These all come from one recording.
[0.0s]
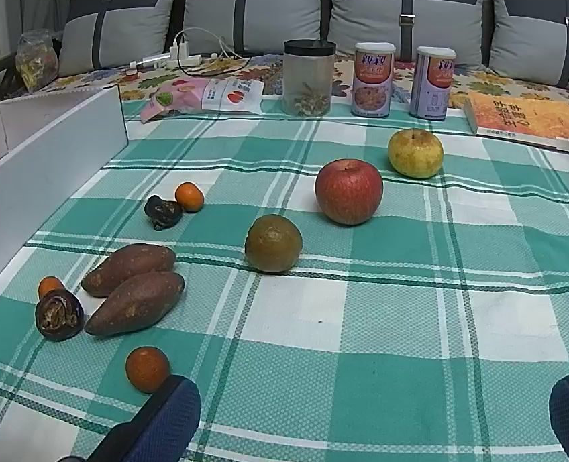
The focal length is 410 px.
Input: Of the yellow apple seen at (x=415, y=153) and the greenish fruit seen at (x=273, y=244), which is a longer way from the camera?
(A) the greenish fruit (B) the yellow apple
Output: (B) the yellow apple
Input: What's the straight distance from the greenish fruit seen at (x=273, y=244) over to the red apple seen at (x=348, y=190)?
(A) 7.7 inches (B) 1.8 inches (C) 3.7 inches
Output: (C) 3.7 inches
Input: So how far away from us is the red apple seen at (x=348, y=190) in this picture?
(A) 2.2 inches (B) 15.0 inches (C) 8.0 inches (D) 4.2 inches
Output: (B) 15.0 inches
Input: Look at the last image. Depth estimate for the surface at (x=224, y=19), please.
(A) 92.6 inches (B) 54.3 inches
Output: (B) 54.3 inches
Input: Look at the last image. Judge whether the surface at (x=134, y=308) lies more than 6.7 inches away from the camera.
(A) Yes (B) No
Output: (A) Yes
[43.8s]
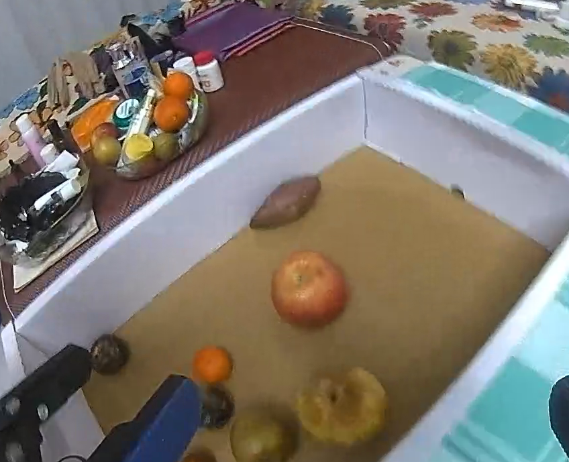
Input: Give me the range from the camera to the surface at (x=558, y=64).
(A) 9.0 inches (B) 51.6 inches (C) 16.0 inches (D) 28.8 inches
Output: (D) 28.8 inches
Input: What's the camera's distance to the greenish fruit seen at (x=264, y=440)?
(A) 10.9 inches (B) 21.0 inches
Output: (A) 10.9 inches
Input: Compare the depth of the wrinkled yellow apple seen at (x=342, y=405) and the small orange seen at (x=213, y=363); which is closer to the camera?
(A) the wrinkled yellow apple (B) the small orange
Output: (A) the wrinkled yellow apple
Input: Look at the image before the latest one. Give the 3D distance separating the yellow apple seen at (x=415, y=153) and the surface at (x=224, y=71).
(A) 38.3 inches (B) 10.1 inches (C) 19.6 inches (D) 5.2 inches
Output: (A) 38.3 inches
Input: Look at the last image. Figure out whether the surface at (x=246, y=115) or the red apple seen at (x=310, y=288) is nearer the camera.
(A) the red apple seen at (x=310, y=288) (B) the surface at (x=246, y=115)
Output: (A) the red apple seen at (x=310, y=288)
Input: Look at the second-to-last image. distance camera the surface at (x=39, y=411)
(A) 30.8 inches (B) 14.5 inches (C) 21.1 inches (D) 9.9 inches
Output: (D) 9.9 inches
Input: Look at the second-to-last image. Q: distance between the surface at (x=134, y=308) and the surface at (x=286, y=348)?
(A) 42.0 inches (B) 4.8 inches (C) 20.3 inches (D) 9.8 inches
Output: (B) 4.8 inches
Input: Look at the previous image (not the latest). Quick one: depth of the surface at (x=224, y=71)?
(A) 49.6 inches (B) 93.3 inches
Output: (A) 49.6 inches
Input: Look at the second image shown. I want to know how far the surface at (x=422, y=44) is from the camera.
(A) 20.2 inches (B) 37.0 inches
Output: (B) 37.0 inches
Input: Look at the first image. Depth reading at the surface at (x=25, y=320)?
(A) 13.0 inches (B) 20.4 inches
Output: (A) 13.0 inches
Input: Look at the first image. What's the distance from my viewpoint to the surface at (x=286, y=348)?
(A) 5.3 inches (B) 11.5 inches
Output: (B) 11.5 inches
